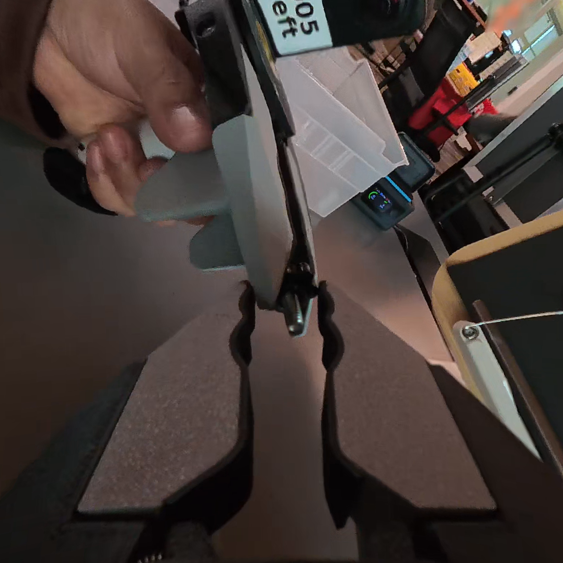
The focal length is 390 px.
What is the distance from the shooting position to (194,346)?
99 millimetres

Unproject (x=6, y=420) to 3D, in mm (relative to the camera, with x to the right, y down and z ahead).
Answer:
(-110, 58, 154)

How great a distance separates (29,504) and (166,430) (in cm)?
2.4

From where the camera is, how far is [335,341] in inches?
4.00

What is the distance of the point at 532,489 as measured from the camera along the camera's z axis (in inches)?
2.45

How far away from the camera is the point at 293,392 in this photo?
0.870 feet

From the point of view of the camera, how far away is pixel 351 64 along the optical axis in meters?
0.508

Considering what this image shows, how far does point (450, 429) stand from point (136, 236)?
0.739 ft

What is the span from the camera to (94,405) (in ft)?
0.263

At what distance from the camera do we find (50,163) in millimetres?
218

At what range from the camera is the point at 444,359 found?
1.479ft

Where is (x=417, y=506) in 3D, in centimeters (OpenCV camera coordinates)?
(2.2, 3.7, 6.0)

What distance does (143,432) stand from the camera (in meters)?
0.074

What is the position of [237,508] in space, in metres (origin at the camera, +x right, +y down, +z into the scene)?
(-0.008, 0.044, 0.071)
